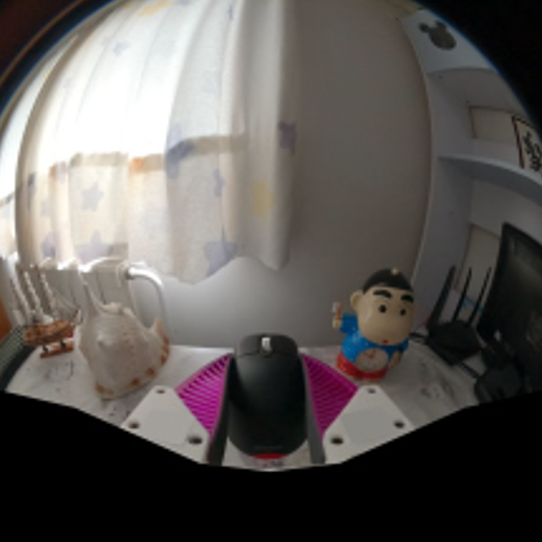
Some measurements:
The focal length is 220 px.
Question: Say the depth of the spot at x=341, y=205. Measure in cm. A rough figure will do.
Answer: Around 57 cm.

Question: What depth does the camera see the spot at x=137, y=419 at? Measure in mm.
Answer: Approximately 63 mm.

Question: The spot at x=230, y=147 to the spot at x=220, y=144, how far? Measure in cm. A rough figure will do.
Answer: Somewhere around 5 cm.

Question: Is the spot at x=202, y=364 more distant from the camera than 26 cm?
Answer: Yes.

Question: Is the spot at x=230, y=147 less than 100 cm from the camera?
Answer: Yes.

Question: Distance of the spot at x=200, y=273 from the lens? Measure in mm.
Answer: The spot at x=200, y=273 sits about 488 mm away.

